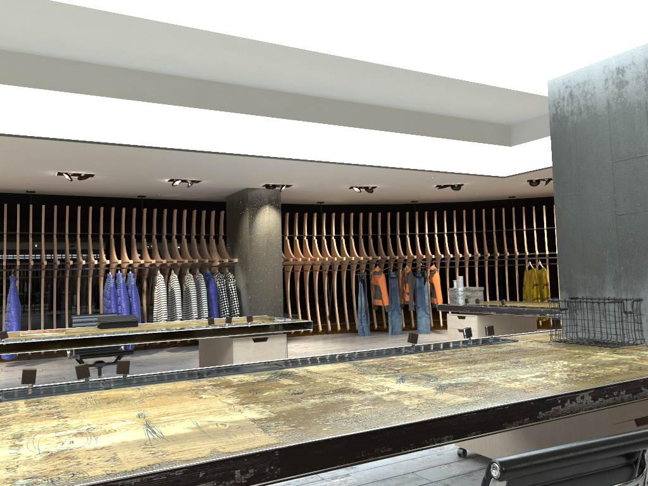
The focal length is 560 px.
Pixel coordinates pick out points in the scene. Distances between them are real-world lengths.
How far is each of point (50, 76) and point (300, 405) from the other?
3093 mm

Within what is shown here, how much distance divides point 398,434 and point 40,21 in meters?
3.15

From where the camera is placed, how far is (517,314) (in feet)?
22.1

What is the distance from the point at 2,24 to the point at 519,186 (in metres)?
9.20

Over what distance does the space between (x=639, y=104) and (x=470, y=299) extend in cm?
477

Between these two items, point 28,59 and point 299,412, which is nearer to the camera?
point 299,412

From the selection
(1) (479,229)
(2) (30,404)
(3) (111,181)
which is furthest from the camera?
(1) (479,229)

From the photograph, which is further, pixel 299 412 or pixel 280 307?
pixel 280 307

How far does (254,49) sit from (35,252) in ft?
45.3

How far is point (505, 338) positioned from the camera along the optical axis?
3845 millimetres

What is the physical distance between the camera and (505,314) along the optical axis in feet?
22.6

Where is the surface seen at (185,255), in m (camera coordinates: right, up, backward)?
(-2.56, -0.42, -10.38)

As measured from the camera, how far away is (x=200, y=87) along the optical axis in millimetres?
4397

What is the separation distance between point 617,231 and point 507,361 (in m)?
1.27

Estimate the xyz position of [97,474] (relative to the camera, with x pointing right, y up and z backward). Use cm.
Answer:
(-55, -58, -136)

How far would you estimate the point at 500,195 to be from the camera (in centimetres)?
1182

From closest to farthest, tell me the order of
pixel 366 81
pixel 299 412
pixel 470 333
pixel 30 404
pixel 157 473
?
1. pixel 157 473
2. pixel 299 412
3. pixel 30 404
4. pixel 470 333
5. pixel 366 81

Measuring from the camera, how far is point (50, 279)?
15.5 meters

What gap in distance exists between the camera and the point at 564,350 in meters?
3.18

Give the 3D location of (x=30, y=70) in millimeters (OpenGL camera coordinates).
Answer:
(-1998, 1106, -3813)

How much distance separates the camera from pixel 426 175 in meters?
9.10

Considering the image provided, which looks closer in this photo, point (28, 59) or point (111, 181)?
point (28, 59)

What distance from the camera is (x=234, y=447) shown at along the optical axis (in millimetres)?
1537
